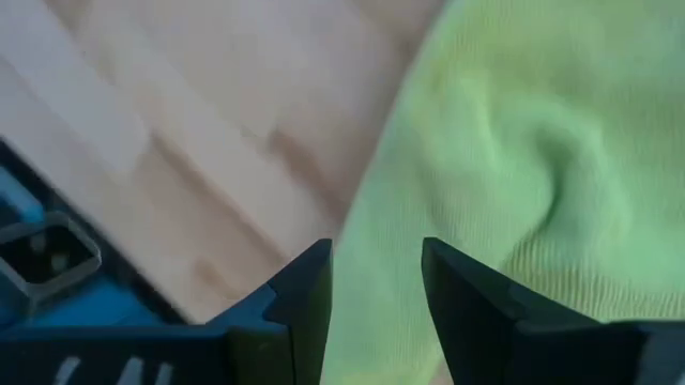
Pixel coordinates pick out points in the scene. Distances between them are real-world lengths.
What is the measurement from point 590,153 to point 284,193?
0.147 m

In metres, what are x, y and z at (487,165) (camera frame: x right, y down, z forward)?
(0.065, -0.013, 0.159)

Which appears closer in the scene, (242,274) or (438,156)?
(438,156)

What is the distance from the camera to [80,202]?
23.6 centimetres

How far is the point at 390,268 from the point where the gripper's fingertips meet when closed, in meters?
0.083

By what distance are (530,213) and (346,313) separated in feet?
0.374

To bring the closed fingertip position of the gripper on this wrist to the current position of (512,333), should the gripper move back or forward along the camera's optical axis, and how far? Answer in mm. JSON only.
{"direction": "back", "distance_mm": 51}

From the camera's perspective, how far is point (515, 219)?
0.160m

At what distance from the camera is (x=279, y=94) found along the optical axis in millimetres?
178

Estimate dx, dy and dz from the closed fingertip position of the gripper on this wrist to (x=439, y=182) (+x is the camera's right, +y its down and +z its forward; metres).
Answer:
(0.034, -0.024, 0.056)

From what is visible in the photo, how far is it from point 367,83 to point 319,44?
0.030 m

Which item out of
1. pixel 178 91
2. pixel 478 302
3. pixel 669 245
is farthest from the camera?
pixel 178 91

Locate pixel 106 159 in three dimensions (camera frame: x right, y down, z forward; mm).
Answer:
(-154, -22, 220)

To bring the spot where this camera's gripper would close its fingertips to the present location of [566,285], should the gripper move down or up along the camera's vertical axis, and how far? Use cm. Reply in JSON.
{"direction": "down", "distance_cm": 2.4}

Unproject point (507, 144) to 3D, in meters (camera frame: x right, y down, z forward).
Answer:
(0.073, -0.022, 0.157)

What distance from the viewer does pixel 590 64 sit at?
0.139 meters

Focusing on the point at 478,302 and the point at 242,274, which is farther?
the point at 242,274

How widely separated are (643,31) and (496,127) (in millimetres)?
61

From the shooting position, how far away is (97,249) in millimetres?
229

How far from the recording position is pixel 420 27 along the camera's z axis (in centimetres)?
15.2

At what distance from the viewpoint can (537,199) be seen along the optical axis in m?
0.157

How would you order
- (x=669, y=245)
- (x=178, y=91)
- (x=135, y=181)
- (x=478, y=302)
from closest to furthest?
(x=478, y=302) < (x=669, y=245) < (x=178, y=91) < (x=135, y=181)

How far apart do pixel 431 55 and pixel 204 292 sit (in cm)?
19.7

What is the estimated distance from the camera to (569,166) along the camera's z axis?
0.151 metres

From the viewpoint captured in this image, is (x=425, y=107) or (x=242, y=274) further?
(x=242, y=274)

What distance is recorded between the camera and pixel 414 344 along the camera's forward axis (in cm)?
19.5
